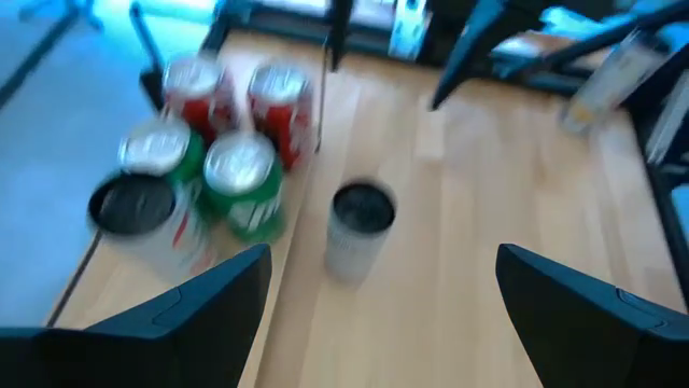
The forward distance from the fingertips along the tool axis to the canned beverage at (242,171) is 17.6 cm.
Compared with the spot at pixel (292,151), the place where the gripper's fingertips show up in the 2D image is lower.
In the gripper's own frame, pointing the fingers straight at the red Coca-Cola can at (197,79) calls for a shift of 15.2 cm to the left and 4.9 cm up.
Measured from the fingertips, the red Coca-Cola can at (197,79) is 29.3 cm away.
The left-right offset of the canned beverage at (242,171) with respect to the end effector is 9.6 cm to the left.
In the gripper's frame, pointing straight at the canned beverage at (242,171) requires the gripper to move down.
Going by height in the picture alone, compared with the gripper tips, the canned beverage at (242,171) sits higher.
